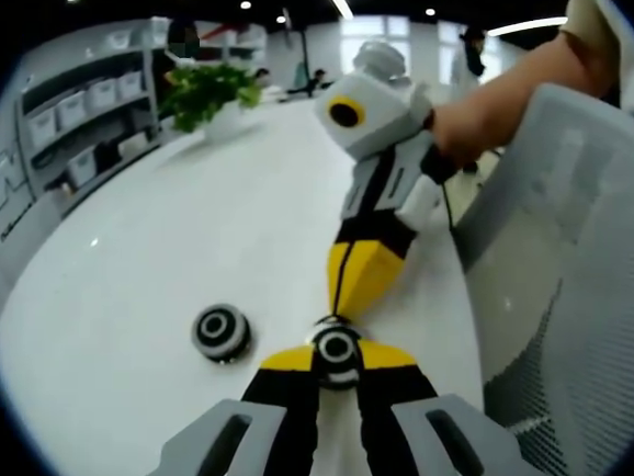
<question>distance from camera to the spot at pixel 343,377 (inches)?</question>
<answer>4 in</answer>
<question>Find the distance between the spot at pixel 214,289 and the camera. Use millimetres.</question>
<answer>192 mm</answer>
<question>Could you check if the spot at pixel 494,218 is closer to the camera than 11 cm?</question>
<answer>no</answer>
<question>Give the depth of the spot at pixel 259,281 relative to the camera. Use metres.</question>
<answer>0.19 m</answer>
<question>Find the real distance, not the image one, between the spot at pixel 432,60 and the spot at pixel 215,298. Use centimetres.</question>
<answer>530 cm</answer>
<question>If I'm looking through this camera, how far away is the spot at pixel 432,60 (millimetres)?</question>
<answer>3246 mm</answer>
